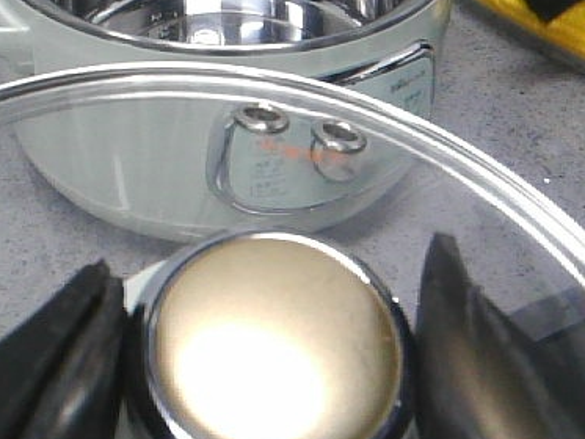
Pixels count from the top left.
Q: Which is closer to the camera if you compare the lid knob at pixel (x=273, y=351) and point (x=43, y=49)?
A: lid knob at pixel (x=273, y=351)
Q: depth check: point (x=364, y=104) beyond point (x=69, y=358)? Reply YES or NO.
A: YES
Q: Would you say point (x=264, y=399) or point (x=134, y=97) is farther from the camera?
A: point (x=134, y=97)
